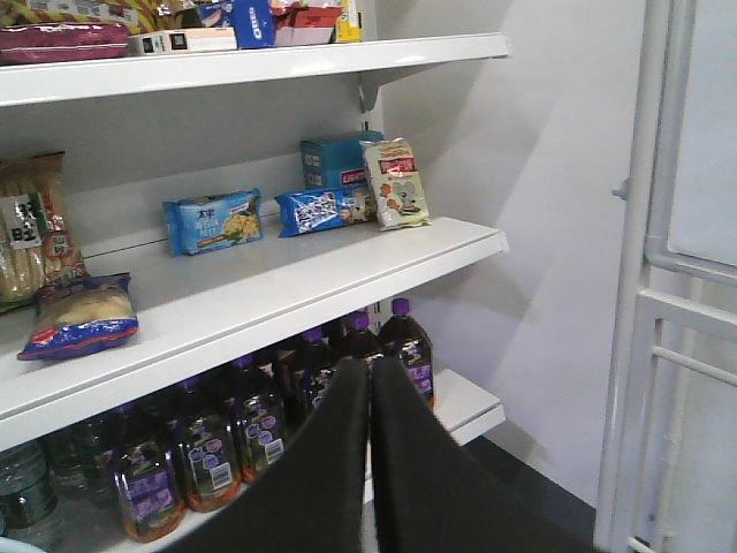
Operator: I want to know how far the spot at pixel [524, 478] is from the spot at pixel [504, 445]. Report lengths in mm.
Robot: Measured in 3D, the distance from the spot at pixel [524, 478] to the spot at pixel [504, 445] is 86mm.
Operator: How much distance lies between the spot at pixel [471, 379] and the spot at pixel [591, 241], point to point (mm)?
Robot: The estimated distance from the spot at pixel [591, 241] to the spot at pixel [471, 379] is 502mm.
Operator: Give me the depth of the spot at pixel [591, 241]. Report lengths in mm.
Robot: The spot at pixel [591, 241] has a depth from the camera of 978mm.
